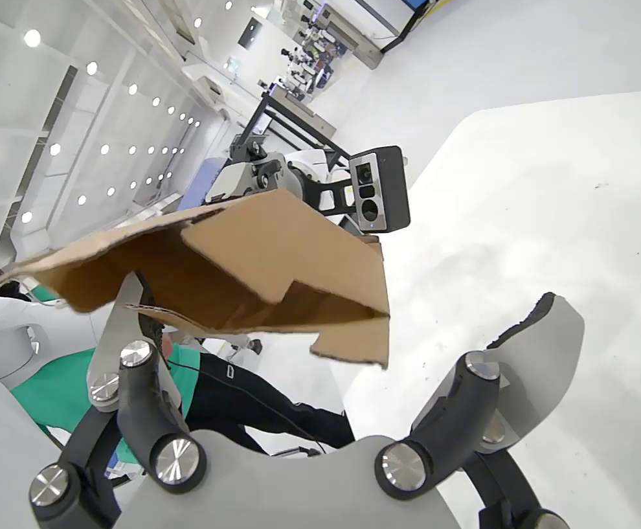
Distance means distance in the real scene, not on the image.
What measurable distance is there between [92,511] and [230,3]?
675.7 centimetres

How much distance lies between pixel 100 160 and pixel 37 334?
5917 millimetres

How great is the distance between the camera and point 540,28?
1.663 metres

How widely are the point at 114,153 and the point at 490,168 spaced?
6268mm

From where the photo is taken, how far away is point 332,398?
164.2cm

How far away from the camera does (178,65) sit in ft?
16.654

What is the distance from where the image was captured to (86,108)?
4.198 m

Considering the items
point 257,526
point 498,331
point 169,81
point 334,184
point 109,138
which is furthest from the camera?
point 169,81

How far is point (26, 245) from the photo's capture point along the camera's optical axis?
4228 mm

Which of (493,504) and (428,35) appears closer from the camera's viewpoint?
(493,504)

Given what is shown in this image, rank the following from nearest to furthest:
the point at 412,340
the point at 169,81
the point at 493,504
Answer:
the point at 493,504, the point at 412,340, the point at 169,81

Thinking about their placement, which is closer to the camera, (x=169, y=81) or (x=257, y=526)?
(x=257, y=526)

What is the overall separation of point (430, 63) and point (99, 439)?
339.4cm

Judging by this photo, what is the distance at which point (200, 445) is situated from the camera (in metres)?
0.062

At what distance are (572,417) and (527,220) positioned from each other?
0.247 m

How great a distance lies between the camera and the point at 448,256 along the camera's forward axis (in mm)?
527

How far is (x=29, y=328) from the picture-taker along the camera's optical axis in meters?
0.427

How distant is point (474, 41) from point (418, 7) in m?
1.744

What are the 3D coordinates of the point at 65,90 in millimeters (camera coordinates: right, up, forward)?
(-3447, 2328, 3806)

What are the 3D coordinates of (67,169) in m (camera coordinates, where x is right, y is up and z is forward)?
(-3.875, 1.413, 4.368)

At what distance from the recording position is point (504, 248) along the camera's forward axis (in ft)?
1.441

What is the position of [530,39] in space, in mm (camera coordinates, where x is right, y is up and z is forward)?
(1157, 1236, 1689)

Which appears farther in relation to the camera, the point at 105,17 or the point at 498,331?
the point at 105,17
